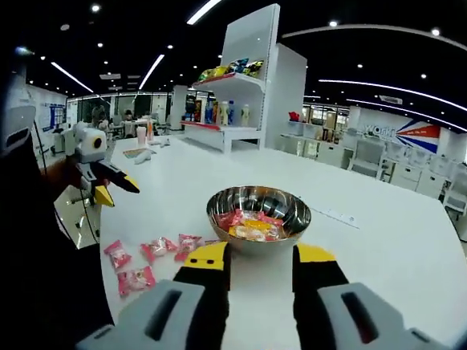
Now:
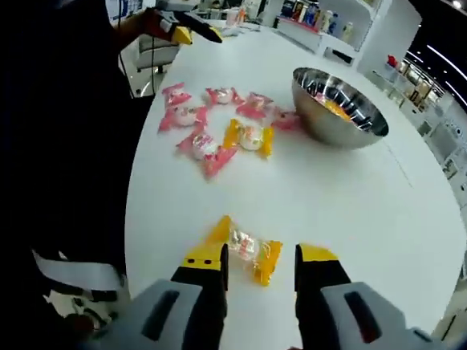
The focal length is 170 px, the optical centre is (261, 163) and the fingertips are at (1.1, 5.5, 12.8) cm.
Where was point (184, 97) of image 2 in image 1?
[127, 258]
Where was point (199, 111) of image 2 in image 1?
[145, 273]
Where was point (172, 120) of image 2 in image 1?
[127, 287]
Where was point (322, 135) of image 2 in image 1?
[251, 253]
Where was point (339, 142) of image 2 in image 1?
[269, 254]
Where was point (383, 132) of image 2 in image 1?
[306, 223]
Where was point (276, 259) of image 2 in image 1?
out of view
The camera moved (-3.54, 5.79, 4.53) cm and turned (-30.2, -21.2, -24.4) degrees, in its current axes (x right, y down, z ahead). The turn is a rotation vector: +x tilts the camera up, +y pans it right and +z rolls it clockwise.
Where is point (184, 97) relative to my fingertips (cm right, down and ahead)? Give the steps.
Same point in image 1: (127, 258)
Lens distortion: too large to triangulate
Depth ≈ 26.7 cm
Right of the camera ≈ -13.8 cm
Down from the camera ≈ -11.9 cm
Offset = (right, down, depth) - fingertips = (-13.8, -11.9, 26.7) - (1.1, 5.5, 12.8) = (-14.9, -17.4, 13.9) cm
Is that point where the fingertips would close? no
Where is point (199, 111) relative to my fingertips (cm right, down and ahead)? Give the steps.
Same point in image 1: (145, 273)
Lens distortion: too large to triangulate
Depth ≈ 24.6 cm
Right of the camera ≈ -9.8 cm
Down from the camera ≈ -8.1 cm
Offset = (right, down, depth) - fingertips = (-9.8, -8.1, 24.6) - (1.1, 5.5, 12.8) = (-10.9, -13.6, 11.8) cm
Is that point where the fingertips would close? no
